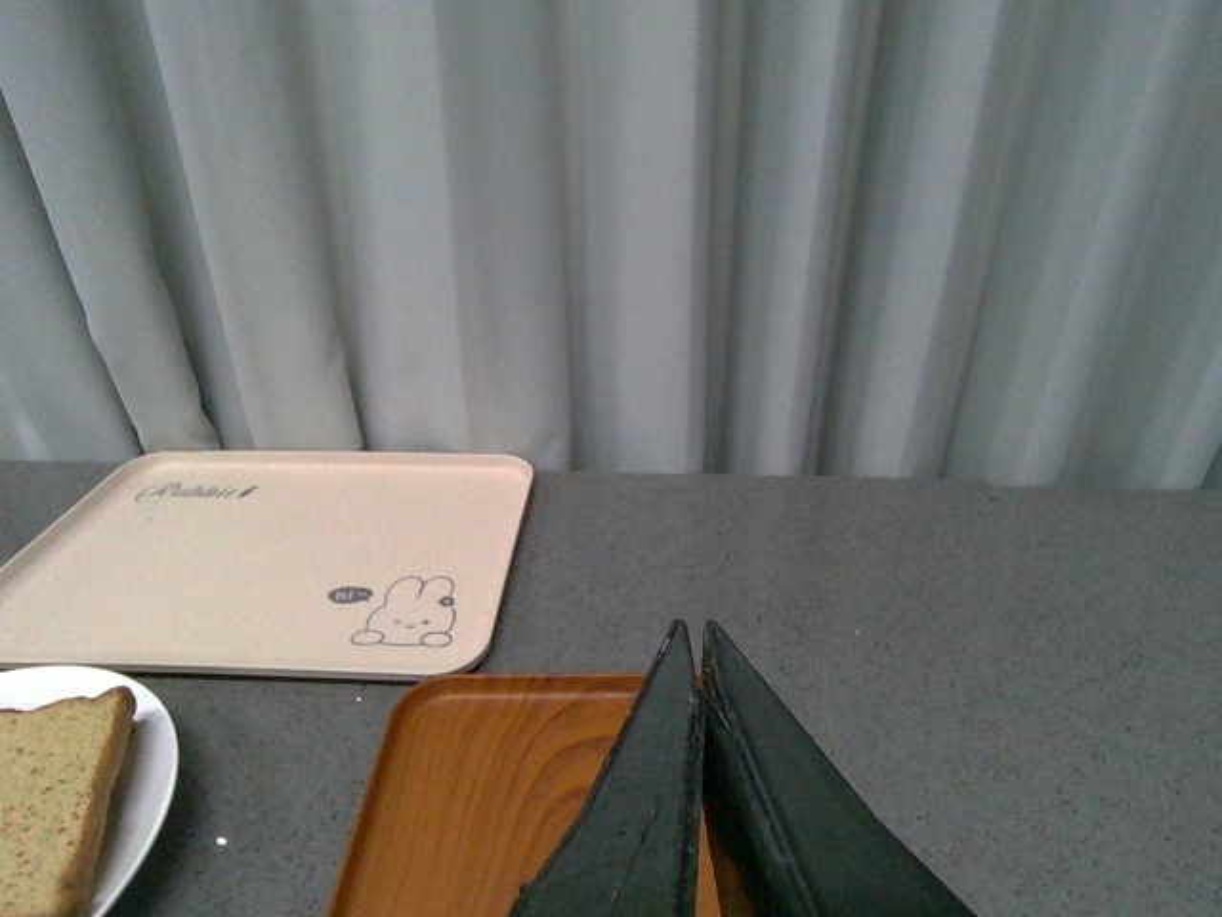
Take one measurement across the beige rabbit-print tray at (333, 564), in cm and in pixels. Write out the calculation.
Physical span ≈ 36.8 cm
Opposite edges: (18, 555), (507, 570)
Apparent span = sqrt((507 - 18)^2 + (570 - 555)^2) = 489 px
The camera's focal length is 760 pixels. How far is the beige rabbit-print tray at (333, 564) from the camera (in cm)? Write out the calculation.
Distance = focal length * physical span / apparent span = 760 * 36.8 / 489 = 57.2 cm
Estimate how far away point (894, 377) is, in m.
0.635
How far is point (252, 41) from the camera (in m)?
0.503
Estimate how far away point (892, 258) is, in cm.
59.7
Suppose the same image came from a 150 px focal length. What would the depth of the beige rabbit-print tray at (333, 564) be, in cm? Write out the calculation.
Distance = focal length * physical span / apparent span = 150 * 36.8 / 489 = 11.3 cm
